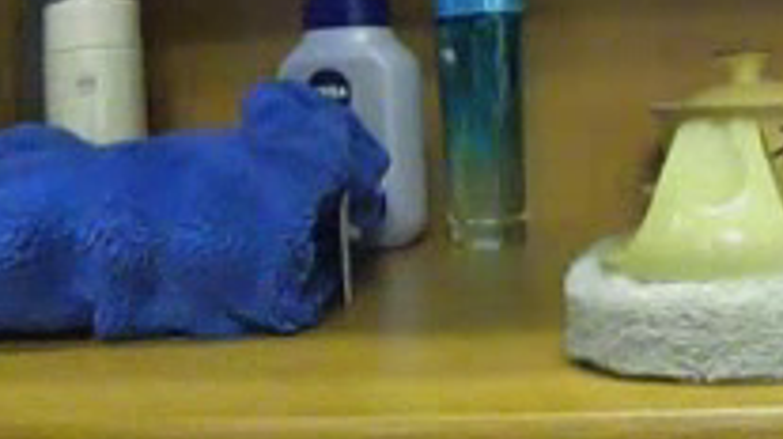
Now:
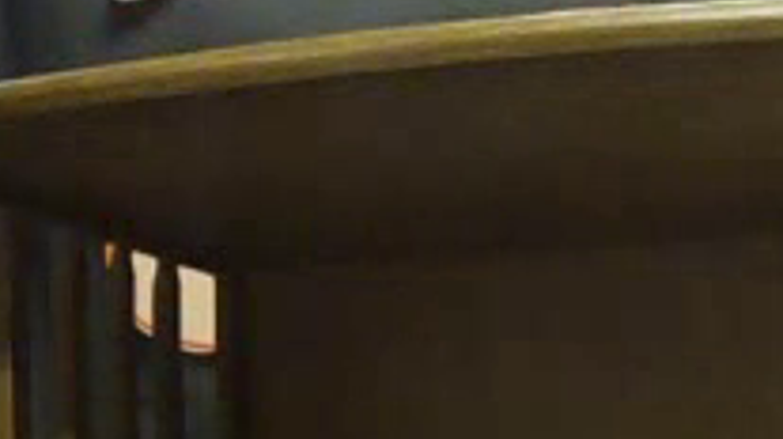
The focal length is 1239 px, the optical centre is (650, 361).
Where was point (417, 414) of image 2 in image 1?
out of view
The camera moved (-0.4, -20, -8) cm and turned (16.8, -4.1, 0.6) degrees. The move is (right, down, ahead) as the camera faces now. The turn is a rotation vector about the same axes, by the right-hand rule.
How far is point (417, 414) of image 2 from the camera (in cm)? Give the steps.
Same point in image 1: out of view, so can't triangulate
Estimated depth: about 71.8 cm
